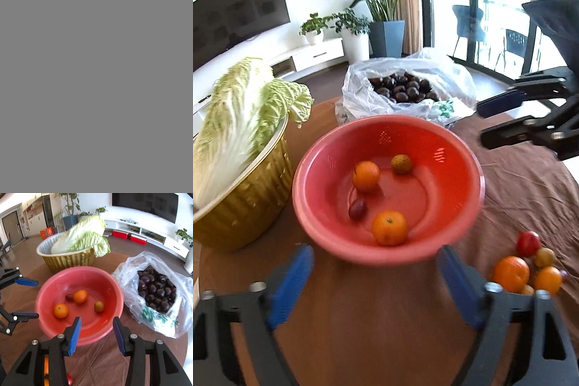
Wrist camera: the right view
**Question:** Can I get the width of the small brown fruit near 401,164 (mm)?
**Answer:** 29 mm

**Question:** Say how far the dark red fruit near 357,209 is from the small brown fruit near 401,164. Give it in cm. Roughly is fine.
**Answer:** 8 cm

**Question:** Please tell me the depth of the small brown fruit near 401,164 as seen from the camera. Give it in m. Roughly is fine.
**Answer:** 0.24 m

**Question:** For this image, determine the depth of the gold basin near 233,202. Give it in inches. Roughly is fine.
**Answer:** 6 in

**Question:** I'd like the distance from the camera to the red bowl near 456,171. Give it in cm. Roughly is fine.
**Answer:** 21 cm

